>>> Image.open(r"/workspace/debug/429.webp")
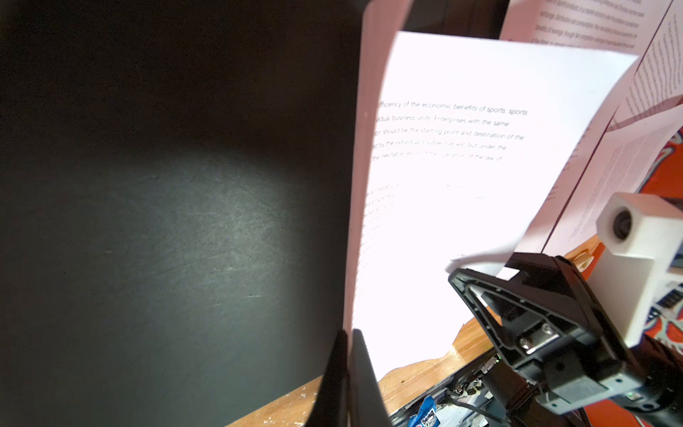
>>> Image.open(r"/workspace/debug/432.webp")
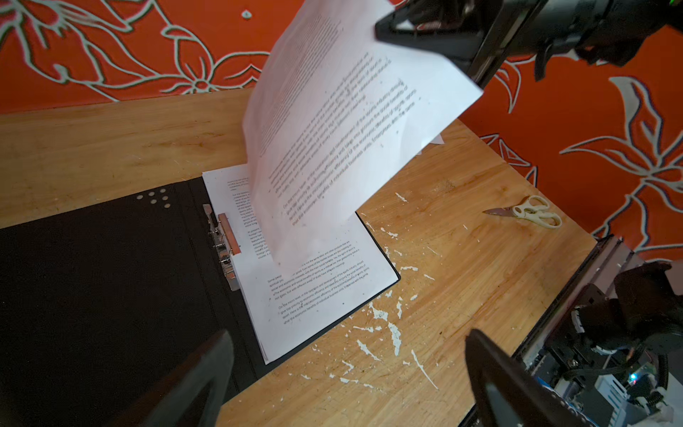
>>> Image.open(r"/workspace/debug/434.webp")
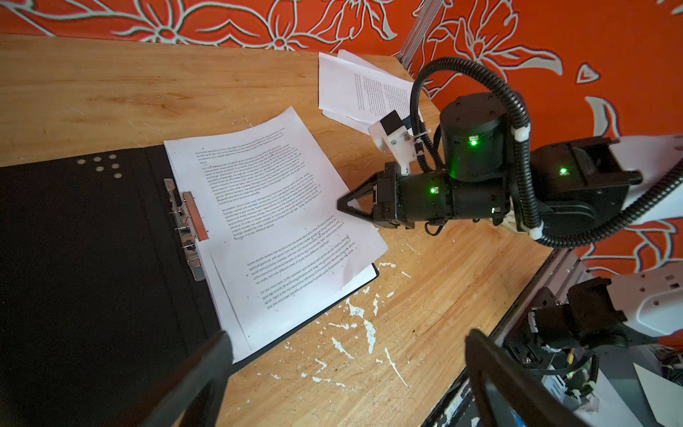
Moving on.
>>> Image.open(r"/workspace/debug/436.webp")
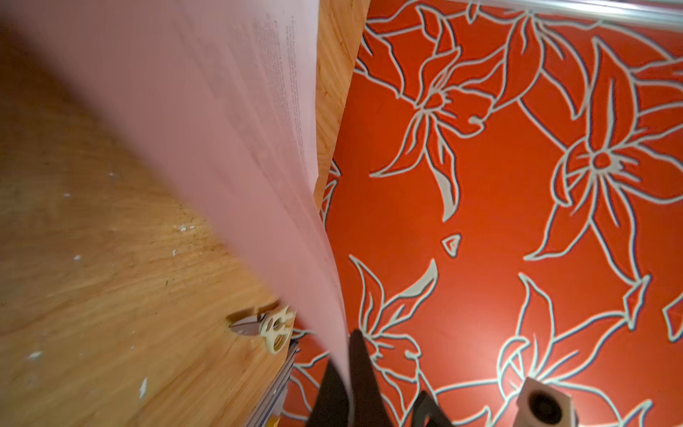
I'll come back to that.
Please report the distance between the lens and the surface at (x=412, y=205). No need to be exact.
0.48 m
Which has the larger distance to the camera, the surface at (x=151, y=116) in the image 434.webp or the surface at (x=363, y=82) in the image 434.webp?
the surface at (x=363, y=82) in the image 434.webp
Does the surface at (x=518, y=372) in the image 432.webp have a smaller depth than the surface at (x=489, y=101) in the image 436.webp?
yep
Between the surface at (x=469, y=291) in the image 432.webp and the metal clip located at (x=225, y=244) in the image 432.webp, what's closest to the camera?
the metal clip located at (x=225, y=244) in the image 432.webp
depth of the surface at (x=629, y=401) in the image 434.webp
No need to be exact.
0.44 m
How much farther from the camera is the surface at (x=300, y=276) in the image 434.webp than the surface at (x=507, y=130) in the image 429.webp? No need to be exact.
0.19 m
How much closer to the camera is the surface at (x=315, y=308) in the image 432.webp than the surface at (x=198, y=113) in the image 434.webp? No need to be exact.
0.07 m
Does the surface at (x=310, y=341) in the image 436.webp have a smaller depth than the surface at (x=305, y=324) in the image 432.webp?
nope
